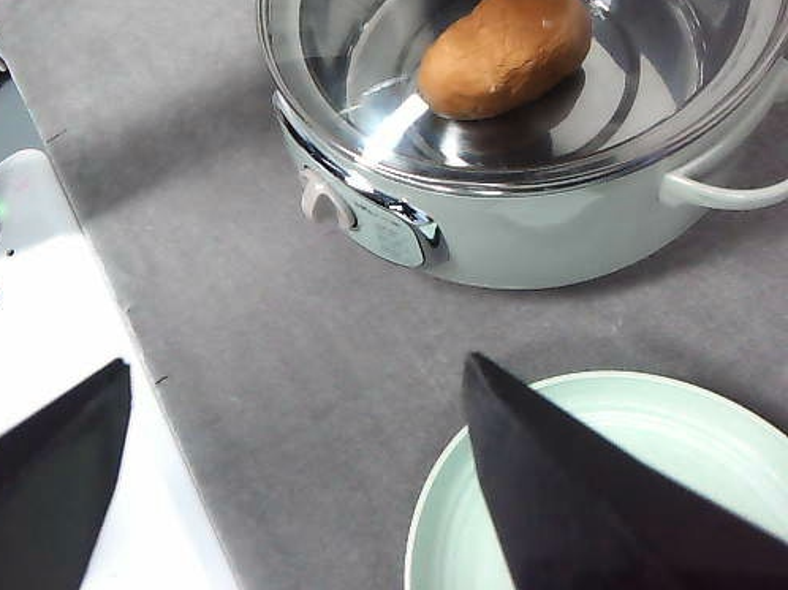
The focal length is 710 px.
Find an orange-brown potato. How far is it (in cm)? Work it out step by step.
Pixel: (502, 46)
Edges: (473, 8), (537, 99)
Size in the image = √((537 - 473)² + (99 - 8)²) = 111 px
Physical size ≈ 5.9 cm
Depth = focal length · physical size / size in the image = 710 · 5.9 / 111 = 37.7 cm
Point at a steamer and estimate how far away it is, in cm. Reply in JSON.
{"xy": [519, 211], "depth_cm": 29.9}
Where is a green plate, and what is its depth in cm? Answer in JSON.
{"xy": [708, 442], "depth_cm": 34.1}
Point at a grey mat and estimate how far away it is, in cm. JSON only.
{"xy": [252, 304], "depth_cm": 44.9}
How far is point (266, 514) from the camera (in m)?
0.394
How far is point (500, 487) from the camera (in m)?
0.106
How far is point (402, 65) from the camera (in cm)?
44.7
